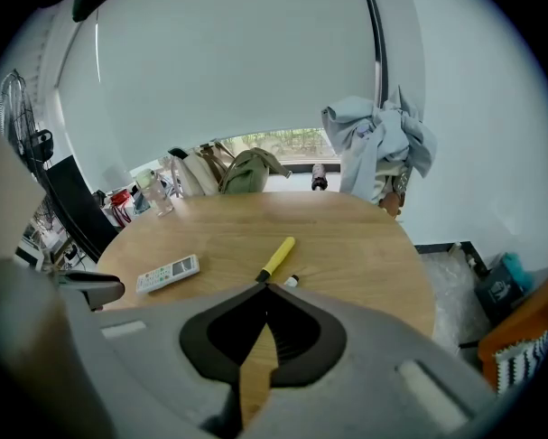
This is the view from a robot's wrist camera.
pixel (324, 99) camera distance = 18.0 in
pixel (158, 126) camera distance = 21.2 in
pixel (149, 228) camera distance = 15.3 in
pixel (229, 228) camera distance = 13.5 in
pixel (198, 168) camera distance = 18.2 in
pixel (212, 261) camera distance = 10.5 in
